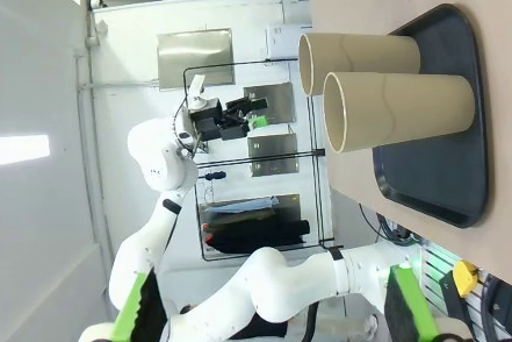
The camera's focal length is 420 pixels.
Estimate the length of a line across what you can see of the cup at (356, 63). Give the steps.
Real size ≈ 16.9 cm
Opposite edges: (300, 63), (419, 63)
Size in the image = 419 − 300 = 119 px
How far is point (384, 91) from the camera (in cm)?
41.0
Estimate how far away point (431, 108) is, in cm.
41.9
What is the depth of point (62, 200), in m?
3.58
